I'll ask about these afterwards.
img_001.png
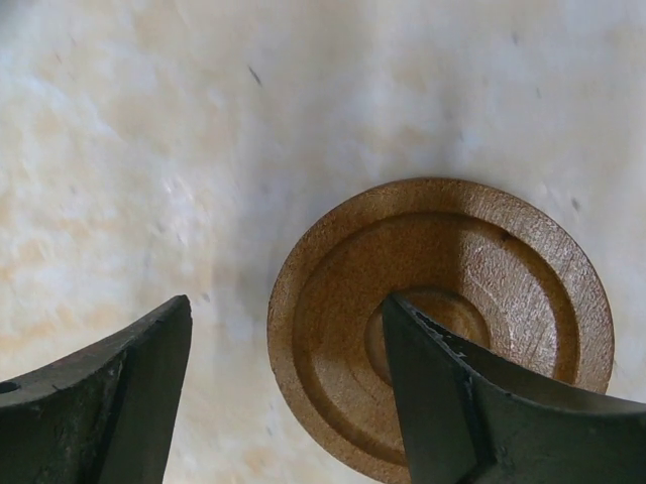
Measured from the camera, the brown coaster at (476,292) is 145 mm away.
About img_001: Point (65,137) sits 169 mm from the camera.
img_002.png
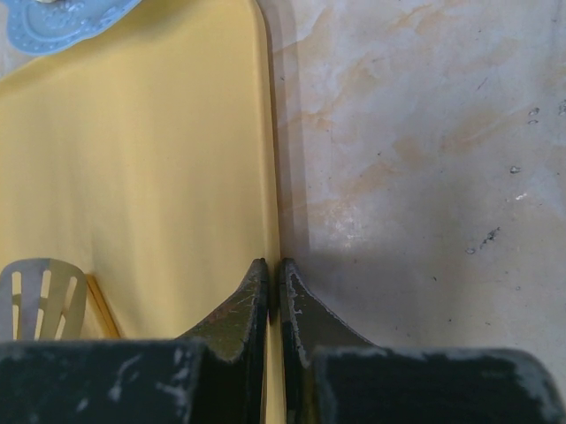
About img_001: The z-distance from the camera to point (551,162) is 139 mm.
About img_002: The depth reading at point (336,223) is 139 mm.
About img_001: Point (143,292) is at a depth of 174 mm.
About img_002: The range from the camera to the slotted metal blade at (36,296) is 211 mm.
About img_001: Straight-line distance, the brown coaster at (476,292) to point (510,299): 11 mm.
